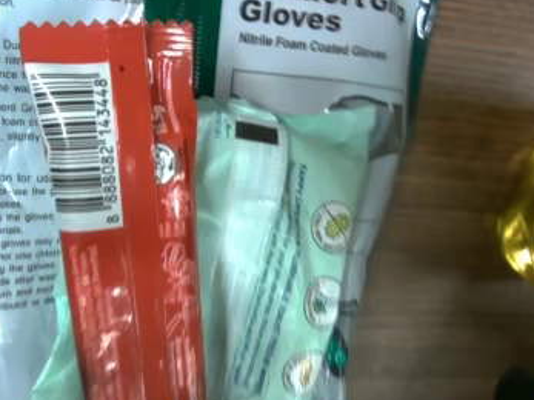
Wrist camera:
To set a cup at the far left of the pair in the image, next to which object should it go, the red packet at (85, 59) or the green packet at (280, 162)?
the red packet

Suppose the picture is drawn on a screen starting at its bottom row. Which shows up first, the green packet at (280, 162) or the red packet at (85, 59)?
the green packet

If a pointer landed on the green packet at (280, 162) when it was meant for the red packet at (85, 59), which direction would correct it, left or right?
left

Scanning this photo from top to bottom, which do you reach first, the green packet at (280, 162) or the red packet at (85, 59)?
the red packet

